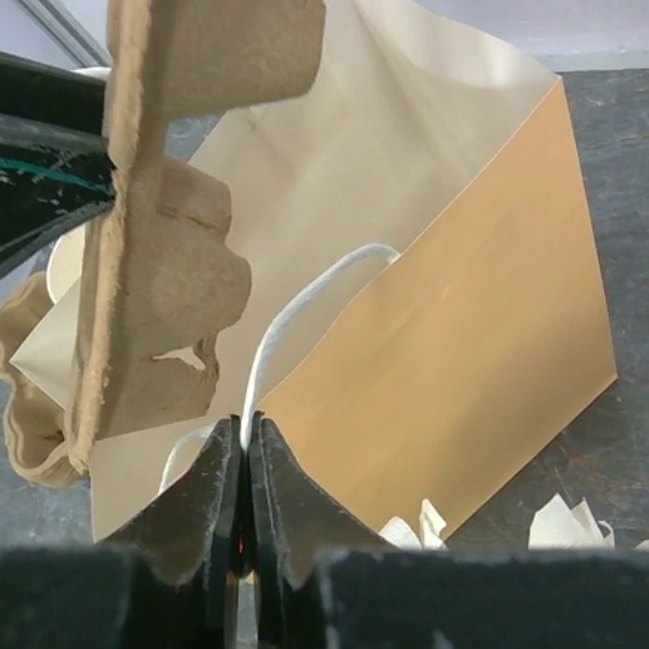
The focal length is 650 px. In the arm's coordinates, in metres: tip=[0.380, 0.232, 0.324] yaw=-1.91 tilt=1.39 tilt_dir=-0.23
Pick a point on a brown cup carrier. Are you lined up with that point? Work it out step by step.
Brown cup carrier: pixel (215, 55)
Going straight down, the gripper lands at: (502, 590)
Error right in the picture ≈ 0.022 m (as if seen from straight overhead; perspective puts the point's pixel left of the landing spot)
Error up in the picture ≈ 0.058 m
Picture right, in the arm's axes = (cos(yaw), sin(yaw)) = (cos(-1.91), sin(-1.91)) = (-0.333, -0.943)
Picture up, in the arm's axes = (-sin(yaw), cos(yaw)) = (0.943, -0.333)
Move = error right · picture right + error up · picture up = 0.022 · (-0.333, -0.943) + 0.058 · (0.943, -0.333) = (0.047, -0.040) m
New position = tip + move = (0.380, 0.232) + (0.047, -0.040) = (0.427, 0.192) m
Length of the move = √(0.047² + (-0.040)²) = 0.062 m
Lined up (within 0.02 m)? 0.062 ≥ 0.02, so no
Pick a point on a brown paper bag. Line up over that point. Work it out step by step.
Brown paper bag: pixel (438, 365)
Going straight down, the gripper lands at: (502, 590)
Error right in the picture ≈ 0.020 m (as if seen from straight overhead; perspective puts the point's pixel left of the landing spot)
Error up in the picture ≈ 0.066 m
Picture right, in the arm's axes = (cos(yaw), sin(yaw)) = (cos(-1.91), sin(-1.91)) = (-0.333, -0.943)
Picture up, in the arm's axes = (-sin(yaw), cos(yaw)) = (0.943, -0.333)
Move = error right · picture right + error up · picture up = 0.020 · (-0.333, -0.943) + 0.066 · (0.943, -0.333) = (0.056, -0.041) m
New position = tip + move = (0.380, 0.232) + (0.056, -0.041) = (0.436, 0.191) m
Length of the move = √(0.056² + (-0.041)²) = 0.069 m
Lined up before the move (within 0.02 m)? 0.069 ≥ 0.02, so no
